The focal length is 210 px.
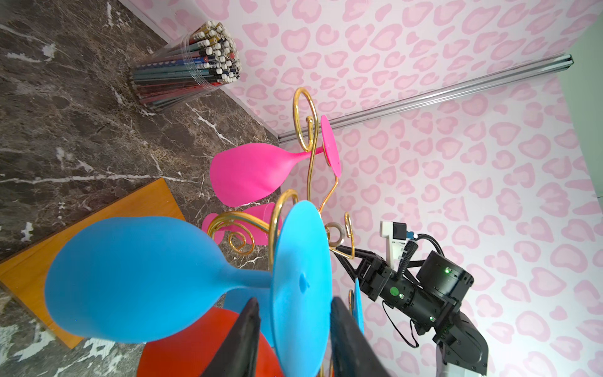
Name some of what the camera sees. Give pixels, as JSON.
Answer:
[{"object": "blue plastic wine glass", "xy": [131, 277]}]

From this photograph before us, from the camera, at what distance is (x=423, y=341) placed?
67.8 centimetres

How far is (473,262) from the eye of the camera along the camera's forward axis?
2.184 ft

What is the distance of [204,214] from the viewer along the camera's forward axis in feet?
1.615

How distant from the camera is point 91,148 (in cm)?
31.3

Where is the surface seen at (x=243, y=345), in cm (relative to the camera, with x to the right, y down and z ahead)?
(-1.6, 4.7, 6.7)

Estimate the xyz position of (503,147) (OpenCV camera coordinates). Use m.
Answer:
(0.674, -0.123, 0.675)

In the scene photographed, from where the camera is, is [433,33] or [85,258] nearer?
[85,258]

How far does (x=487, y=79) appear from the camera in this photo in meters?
0.691

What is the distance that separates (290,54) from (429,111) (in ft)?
1.809

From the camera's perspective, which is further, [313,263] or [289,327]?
[313,263]

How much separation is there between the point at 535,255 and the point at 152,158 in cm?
102.1

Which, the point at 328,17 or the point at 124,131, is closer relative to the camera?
the point at 124,131

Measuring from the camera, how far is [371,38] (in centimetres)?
54.3

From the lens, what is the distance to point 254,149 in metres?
0.289

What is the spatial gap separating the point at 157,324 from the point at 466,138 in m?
0.923

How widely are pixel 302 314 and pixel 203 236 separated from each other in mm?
88

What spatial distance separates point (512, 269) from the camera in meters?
0.628
